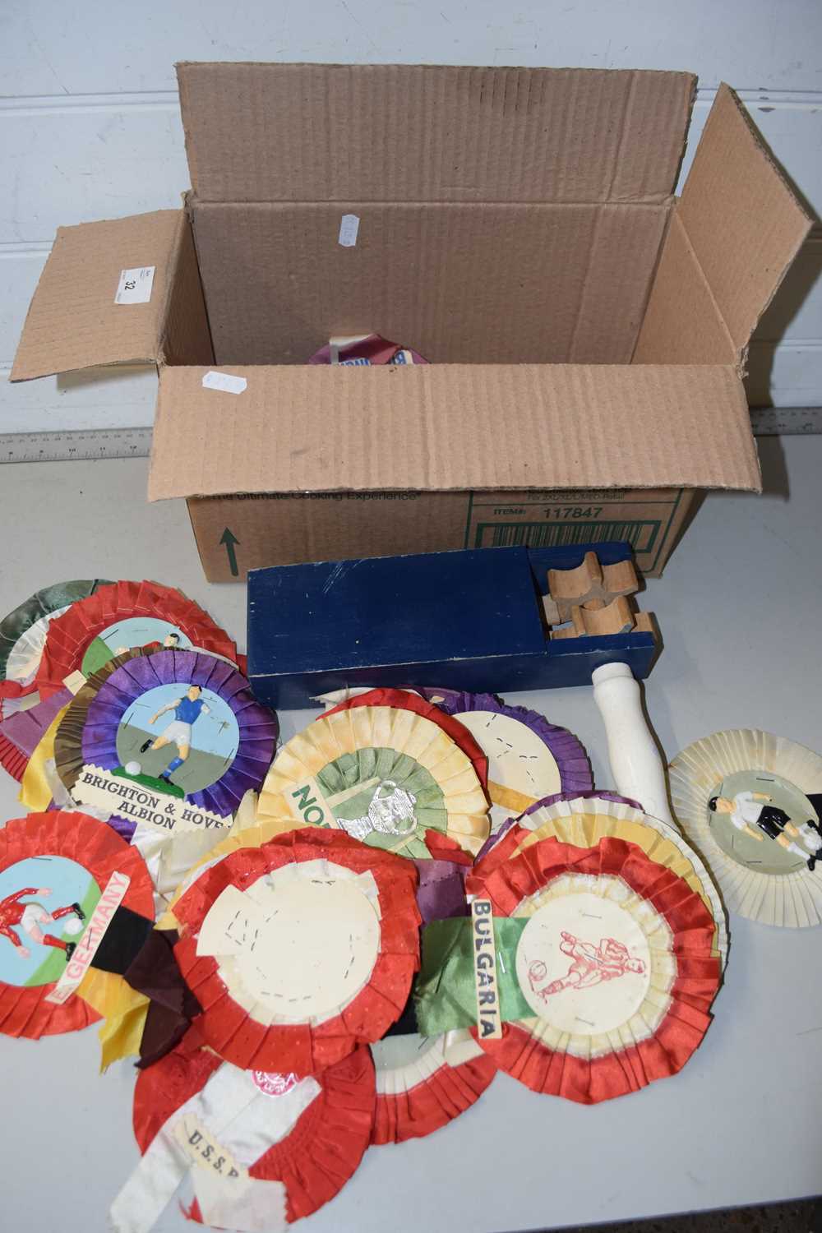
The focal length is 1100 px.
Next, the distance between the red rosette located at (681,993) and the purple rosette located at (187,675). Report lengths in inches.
14.0

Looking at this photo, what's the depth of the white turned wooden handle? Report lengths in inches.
27.0

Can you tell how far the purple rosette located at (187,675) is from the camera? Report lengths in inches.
28.0

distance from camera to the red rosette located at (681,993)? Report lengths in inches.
24.2

